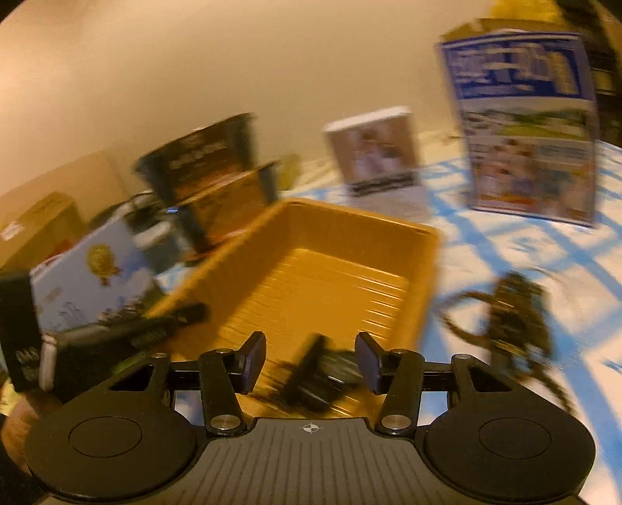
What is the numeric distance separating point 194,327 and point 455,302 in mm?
264

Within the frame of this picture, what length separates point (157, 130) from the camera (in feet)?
3.69

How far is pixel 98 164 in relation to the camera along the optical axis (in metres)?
1.09

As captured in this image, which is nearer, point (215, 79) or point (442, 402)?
point (442, 402)

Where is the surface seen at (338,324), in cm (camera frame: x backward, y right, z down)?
(-29.5, 2.9, 5.8)

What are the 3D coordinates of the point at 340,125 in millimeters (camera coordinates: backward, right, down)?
(-418, 48, -225)

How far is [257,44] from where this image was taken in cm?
93.2

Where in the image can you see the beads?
[513, 318]

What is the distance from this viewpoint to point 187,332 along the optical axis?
251 mm

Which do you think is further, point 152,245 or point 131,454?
point 152,245

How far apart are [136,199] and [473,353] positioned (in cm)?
111.2

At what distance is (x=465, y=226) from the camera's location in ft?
1.28

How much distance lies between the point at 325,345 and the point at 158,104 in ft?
4.48

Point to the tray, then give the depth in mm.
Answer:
(330, 272), 362 mm

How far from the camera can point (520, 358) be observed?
18.5 cm

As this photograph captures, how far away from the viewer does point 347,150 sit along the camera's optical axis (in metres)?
0.42

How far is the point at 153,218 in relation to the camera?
0.90m

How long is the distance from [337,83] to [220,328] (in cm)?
111.8

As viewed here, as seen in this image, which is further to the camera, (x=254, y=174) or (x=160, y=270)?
(x=160, y=270)
